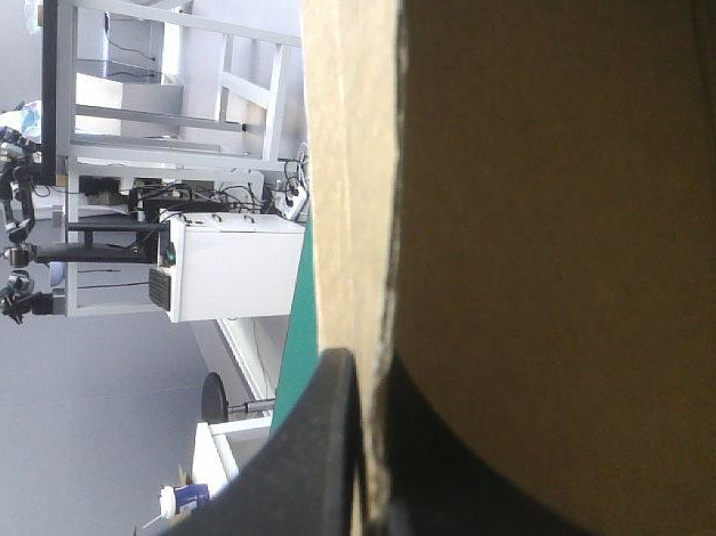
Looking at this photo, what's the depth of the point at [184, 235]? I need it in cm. 211.9 centimeters.
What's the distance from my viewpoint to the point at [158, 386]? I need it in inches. 124.1 inches.
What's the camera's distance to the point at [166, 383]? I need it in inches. 125.5 inches.
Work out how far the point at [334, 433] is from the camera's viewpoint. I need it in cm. 8.4 centimeters.
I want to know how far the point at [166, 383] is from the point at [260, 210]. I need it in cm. 120.0 centimeters.
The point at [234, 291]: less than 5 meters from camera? Yes.
